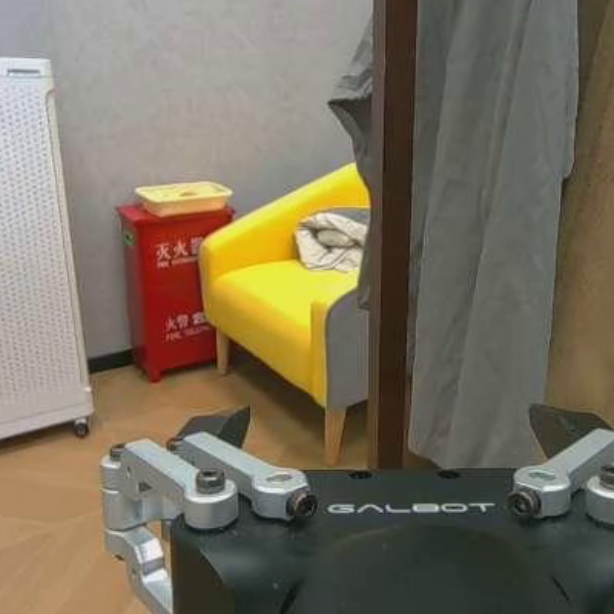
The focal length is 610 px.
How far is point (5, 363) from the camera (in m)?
1.601
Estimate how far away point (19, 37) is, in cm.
178.2
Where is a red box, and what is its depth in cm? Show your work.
Location: (171, 330)
Opposite edges: (169, 369), (174, 217)
Apparent size = √((174 − 169)² + (369 − 217)²) = 152 px
Physical size ≈ 52.8 cm
Depth = focal length × physical size ÷ apparent size = 610 × 52.8 ÷ 152 = 211.9 cm
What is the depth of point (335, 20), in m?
2.377
